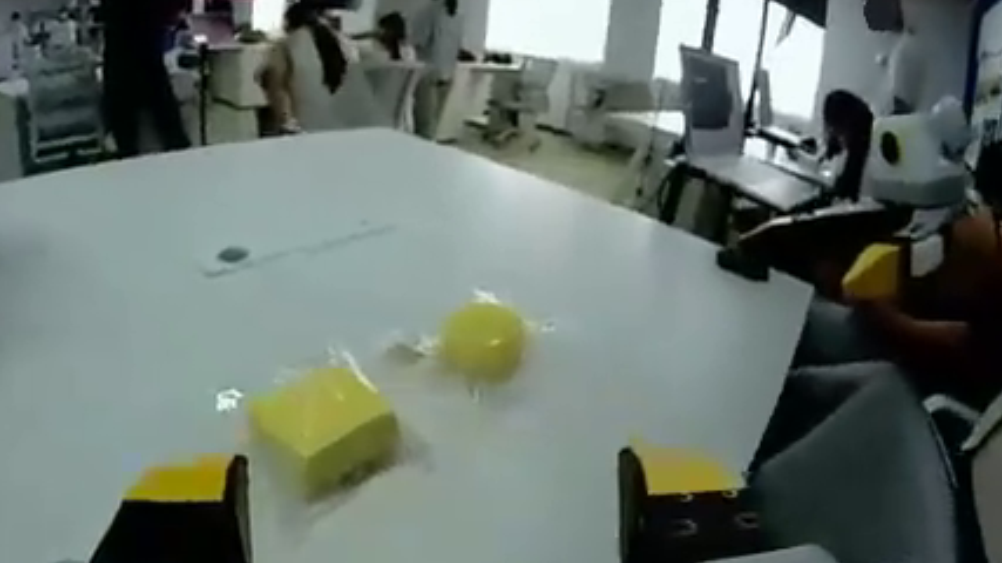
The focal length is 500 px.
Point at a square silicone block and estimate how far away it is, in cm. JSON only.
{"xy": [325, 425], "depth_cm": 31.6}
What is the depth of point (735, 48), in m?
3.918
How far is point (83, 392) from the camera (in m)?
0.341
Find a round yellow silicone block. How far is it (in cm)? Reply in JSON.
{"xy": [486, 331], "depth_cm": 45.0}
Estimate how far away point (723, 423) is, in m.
0.386
